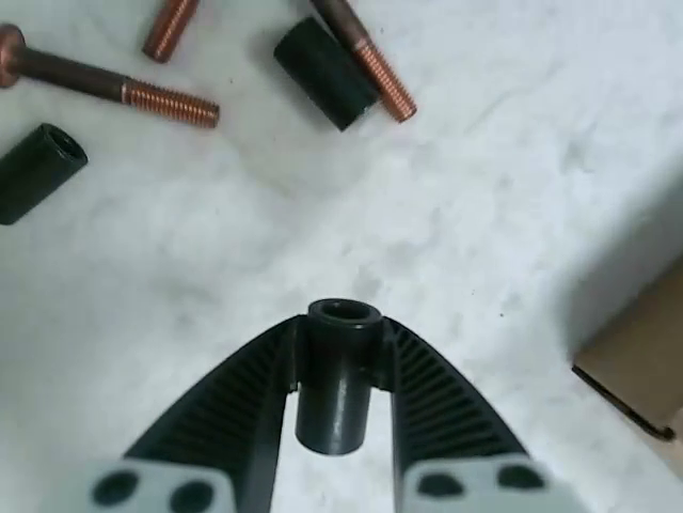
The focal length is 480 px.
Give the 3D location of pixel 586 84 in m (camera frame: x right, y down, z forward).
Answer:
(0.087, -0.057, 0.170)

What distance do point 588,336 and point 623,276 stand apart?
0.026 meters

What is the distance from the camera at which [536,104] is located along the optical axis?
0.170 meters

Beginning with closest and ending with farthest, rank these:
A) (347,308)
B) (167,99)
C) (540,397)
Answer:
(347,308), (167,99), (540,397)

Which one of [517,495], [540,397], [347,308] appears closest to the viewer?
[517,495]

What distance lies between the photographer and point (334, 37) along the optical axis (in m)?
0.154

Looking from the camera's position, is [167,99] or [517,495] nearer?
[517,495]

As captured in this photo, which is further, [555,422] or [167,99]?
[555,422]

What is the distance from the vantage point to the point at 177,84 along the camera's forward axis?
165 mm

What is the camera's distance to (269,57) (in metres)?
0.165

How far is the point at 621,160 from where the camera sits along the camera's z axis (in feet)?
0.575

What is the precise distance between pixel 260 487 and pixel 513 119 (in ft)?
0.469

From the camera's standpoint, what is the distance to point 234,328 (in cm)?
17.9

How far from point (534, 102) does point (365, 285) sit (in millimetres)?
88

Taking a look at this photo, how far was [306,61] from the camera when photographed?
0.151 m

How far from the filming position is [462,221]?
6.94 inches

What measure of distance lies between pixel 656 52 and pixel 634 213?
0.056m

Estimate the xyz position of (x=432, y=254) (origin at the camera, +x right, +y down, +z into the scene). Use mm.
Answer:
(35, 2, 178)

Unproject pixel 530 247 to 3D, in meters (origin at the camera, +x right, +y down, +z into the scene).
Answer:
(0.071, 0.000, 0.179)

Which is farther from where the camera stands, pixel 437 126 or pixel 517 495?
pixel 437 126

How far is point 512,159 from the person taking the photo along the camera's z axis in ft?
0.568

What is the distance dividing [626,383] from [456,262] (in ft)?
0.218

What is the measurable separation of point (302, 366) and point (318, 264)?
62mm
